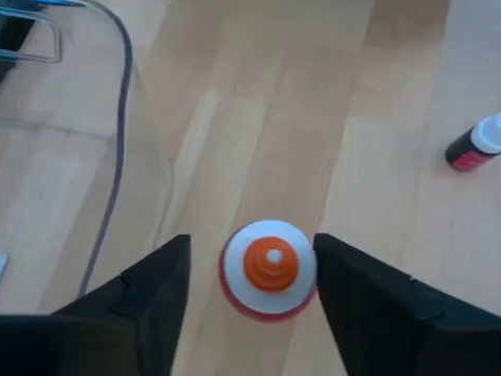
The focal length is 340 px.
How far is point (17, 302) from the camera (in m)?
0.202
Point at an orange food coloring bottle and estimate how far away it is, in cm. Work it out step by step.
Position in the image: (268, 268)
Edges: (267, 220), (267, 319)
Span in the image = 319 - 220 = 99 px
True span ~ 2.8 cm
Depth = focal length * true span / span in the image = 340 * 2.8 / 99 = 9.6 cm
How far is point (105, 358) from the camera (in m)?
0.047
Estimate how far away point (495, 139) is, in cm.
17.0
